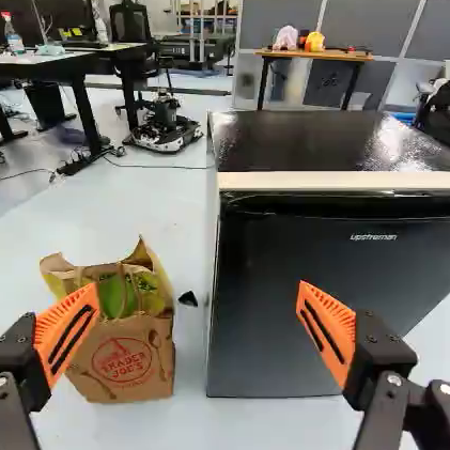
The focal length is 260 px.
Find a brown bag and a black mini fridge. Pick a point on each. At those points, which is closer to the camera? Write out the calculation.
Brown bag: at (124, 361), depth: about 77.3 cm
Black mini fridge: at (347, 202), depth: about 35.6 cm
Comparison: 35.6 < 77.3
Closer: black mini fridge
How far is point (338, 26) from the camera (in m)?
2.450
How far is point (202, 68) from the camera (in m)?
5.157
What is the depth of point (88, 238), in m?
1.469
